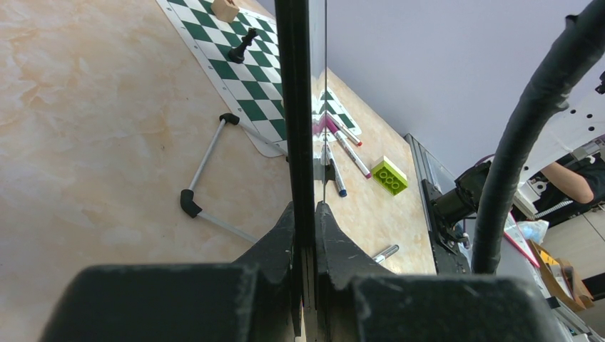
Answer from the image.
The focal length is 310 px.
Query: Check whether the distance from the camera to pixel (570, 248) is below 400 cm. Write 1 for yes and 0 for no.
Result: 1
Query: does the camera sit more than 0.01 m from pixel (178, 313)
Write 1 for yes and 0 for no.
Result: 1
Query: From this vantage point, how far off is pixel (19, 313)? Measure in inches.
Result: Close to 6.3 in.
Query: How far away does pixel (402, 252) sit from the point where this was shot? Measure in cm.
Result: About 47.5 cm.
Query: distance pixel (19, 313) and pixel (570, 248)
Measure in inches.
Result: I'd say 134.5 in.
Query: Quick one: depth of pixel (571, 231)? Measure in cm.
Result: Roughly 261.6 cm.
